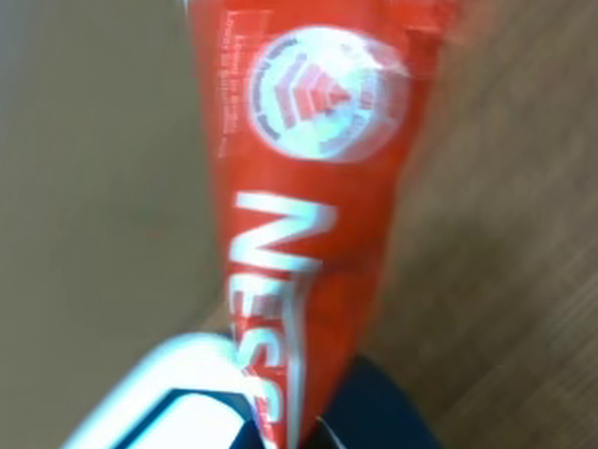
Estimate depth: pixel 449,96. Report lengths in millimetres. Approximately 231 millimetres
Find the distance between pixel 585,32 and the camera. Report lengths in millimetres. Approximately 207 millimetres
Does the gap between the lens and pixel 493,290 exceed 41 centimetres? No
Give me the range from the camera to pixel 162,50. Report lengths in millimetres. Approximately 182 millimetres
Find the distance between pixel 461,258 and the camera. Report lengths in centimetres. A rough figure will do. Approximately 22 centimetres
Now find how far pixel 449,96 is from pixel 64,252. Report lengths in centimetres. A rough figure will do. Approximately 14 centimetres
